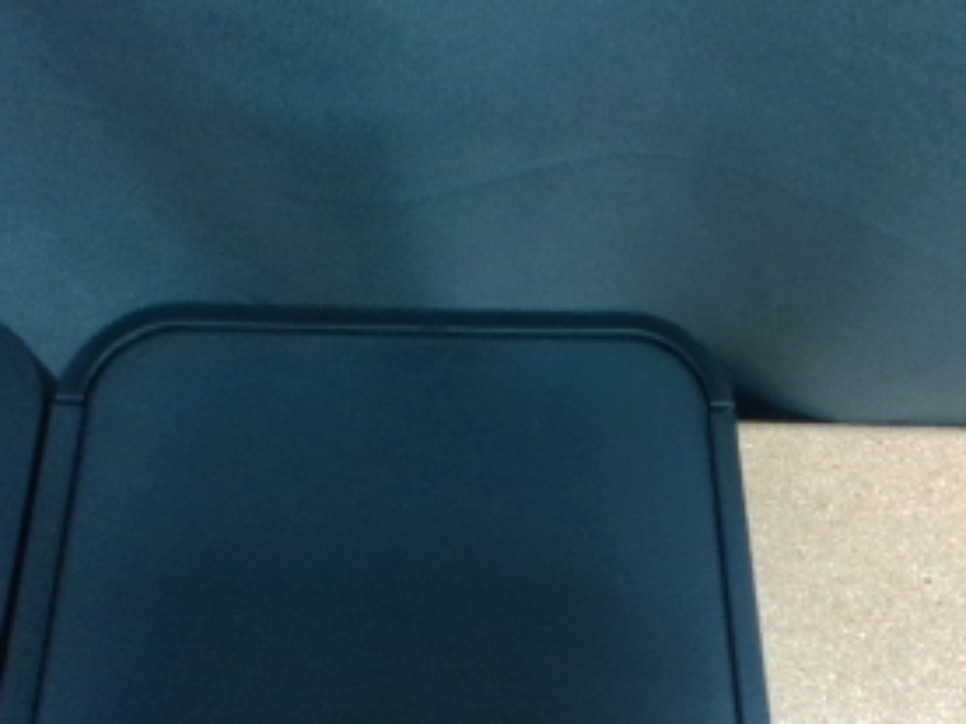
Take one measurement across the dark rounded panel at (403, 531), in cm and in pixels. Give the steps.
Physical size ≈ 12.0 cm
Edges: (29, 531), (747, 531)
Size in the image = 747 − 29 = 718 px
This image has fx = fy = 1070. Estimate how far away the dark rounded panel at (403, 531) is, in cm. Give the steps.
Depth = focal length × physical size ÷ size in the image = 1070 × 12.0 ÷ 718 = 17.9 cm
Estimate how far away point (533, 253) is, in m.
0.396
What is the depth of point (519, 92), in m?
0.306
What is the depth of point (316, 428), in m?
0.187
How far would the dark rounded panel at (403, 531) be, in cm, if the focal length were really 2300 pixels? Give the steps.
Depth = focal length × physical size ÷ size in the image = 2300 × 12.0 ÷ 718 = 38.4 cm
